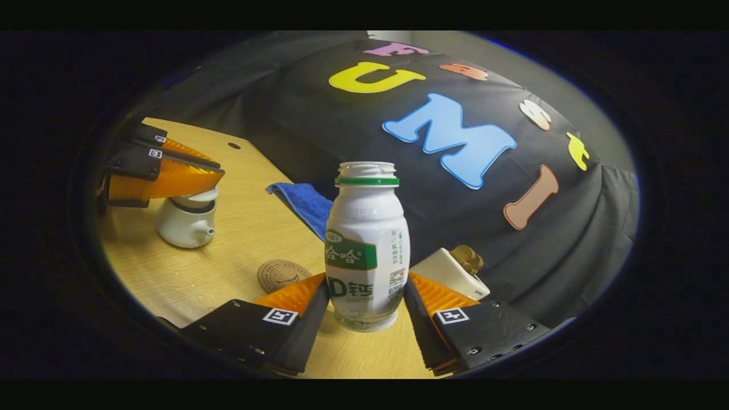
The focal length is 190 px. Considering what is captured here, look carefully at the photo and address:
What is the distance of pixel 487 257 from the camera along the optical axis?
0.45 m

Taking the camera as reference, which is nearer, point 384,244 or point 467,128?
point 384,244

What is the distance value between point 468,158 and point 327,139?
1.472 ft

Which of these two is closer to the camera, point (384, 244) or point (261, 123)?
point (384, 244)

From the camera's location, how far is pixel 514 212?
1.359 feet

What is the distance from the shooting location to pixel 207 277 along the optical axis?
13.2cm

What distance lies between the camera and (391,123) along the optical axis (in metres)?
0.49

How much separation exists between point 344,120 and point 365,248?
59.7 cm

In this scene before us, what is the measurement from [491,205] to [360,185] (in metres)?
0.50

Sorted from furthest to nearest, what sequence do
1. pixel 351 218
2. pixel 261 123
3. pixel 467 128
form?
1. pixel 261 123
2. pixel 467 128
3. pixel 351 218

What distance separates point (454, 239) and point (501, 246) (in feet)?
0.52

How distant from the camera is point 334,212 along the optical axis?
0.368 feet

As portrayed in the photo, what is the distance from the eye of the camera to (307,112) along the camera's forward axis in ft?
1.84

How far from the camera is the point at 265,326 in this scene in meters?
0.06

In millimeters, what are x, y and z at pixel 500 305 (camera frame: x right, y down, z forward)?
(77, 51, 71)

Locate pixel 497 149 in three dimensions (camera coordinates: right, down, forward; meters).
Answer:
(0.407, -0.248, 0.407)

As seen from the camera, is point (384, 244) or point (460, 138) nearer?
point (384, 244)

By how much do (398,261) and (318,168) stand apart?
1.837 feet

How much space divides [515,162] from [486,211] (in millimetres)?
212

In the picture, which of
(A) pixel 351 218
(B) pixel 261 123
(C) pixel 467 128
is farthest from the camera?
(B) pixel 261 123

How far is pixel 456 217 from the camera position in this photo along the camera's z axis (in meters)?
0.48

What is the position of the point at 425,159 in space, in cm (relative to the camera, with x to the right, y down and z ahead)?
(18.5, -20.4, 48.3)

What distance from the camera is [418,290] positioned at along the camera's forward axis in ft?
0.38
